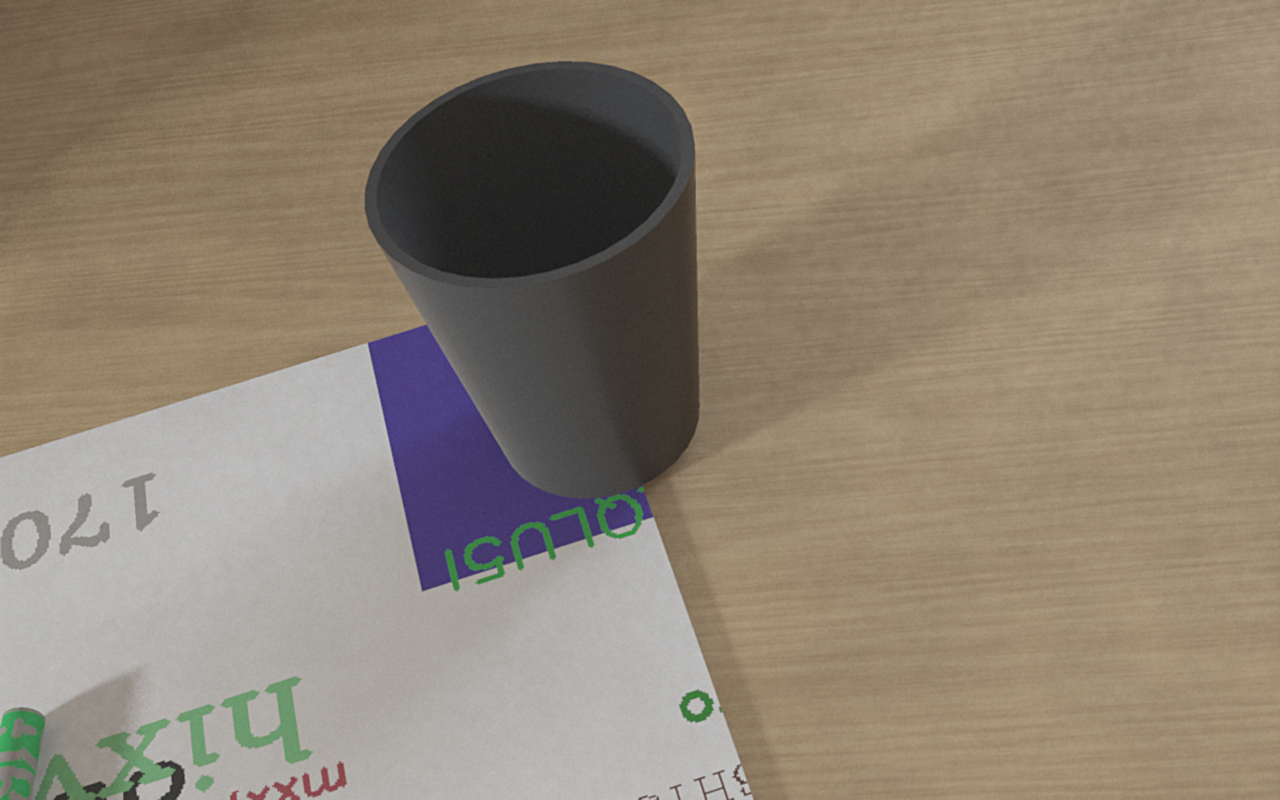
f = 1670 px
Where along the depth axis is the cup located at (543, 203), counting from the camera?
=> about 0.446 m
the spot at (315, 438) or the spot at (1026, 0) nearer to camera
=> the spot at (315, 438)
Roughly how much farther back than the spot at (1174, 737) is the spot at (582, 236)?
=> about 0.077 m
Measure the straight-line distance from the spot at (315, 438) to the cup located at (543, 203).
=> about 0.098 m
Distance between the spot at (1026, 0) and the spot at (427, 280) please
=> about 0.275 m
